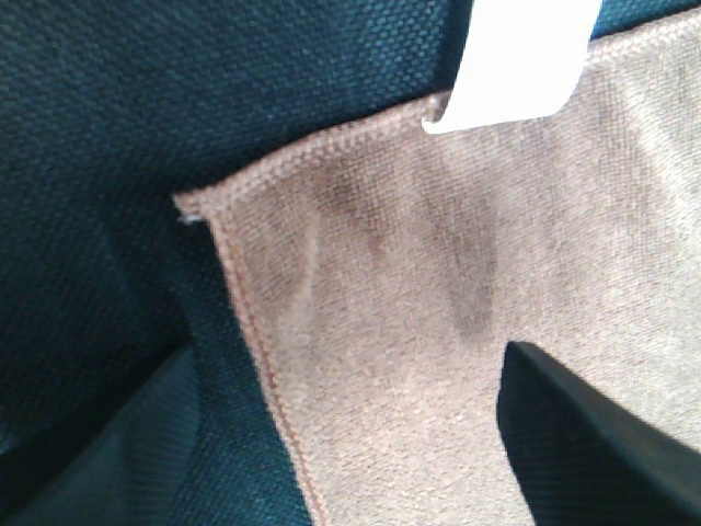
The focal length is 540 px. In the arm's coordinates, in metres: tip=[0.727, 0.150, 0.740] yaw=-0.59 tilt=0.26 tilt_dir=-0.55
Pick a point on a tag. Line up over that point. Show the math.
Tag: pixel (515, 61)
Going straight down, the gripper lands at: (337, 359)
Offset right in the image: about 0.036 m
Offset up in the image: about 0.068 m
Image right, in the arm's axes = (cos(yaw), sin(yaw)) = (cos(-0.59), sin(-0.59)) = (0.831, -0.556)
Image up, in the arm's axes = (-sin(yaw), cos(yaw)) = (0.556, 0.831)
Move = offset right * image right + offset up * image up = 0.036 * (0.831, -0.556) + 0.068 * (0.556, 0.831) = (0.068, 0.036) m
Goal = tip + move = (0.727, 0.150) + (0.068, 0.036) = (0.795, 0.186) m
Distance to move = sqrt(0.068^2 + 0.036^2) = 0.077 m
Lined up already (within 0.02 m)? 0.077 >= 0.02, so no
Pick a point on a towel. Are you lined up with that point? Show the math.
Towel: pixel (461, 328)
Going straight down, the gripper lands at: (337, 359)
Offset right in the image: about 0.032 m
Offset up in the image: about 0.005 m
Image right, in the arm's axes = (cos(yaw), sin(yaw)) = (cos(-0.59), sin(-0.59)) = (0.831, -0.556)
Image up, in the arm's axes = (-sin(yaw), cos(yaw)) = (0.556, 0.831)
Move = offset right * image right + offset up * image up = 0.032 * (0.831, -0.556) + 0.005 * (0.556, 0.831) = (0.029, -0.014) m
Goal = tip + move = (0.727, 0.150) + (0.029, -0.014) = (0.756, 0.136) m
Distance to move = sqrt(0.029^2 + (-0.014)^2) = 0.032 m
Lined up (within 0.02 m)? 0.032 >= 0.02, so no
